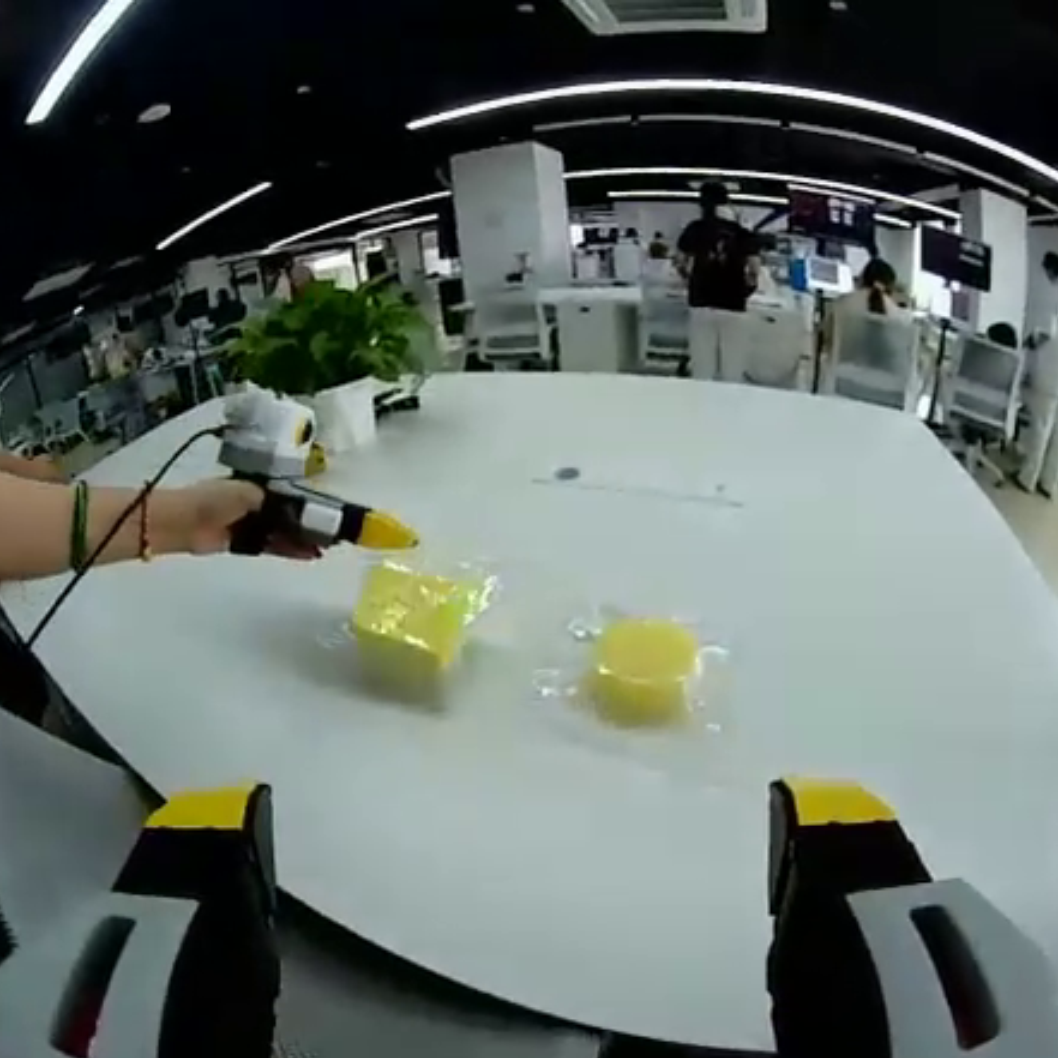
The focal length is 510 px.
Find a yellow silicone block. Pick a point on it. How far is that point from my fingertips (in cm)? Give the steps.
Where the fingertips would meet: at (562, 775), depth ≈ 12.8 cm
Yellow silicone block: at (641, 677), depth ≈ 34.4 cm
Forward = object depth - fingertip depth = 34.4 - 12.8 = 21.6 cm
Right of the fingertips ≈ 7.4 cm
Down from the fingertips ≈ 2.2 cm
Straight-line distance = √(forward² + right² + down²) = √(21.6² + 7.4² + 2.2²) = 22.9 cm
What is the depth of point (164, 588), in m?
0.57
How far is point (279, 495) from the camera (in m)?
0.37
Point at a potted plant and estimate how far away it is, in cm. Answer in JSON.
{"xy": [363, 349], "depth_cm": 77.5}
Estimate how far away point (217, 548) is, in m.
0.38
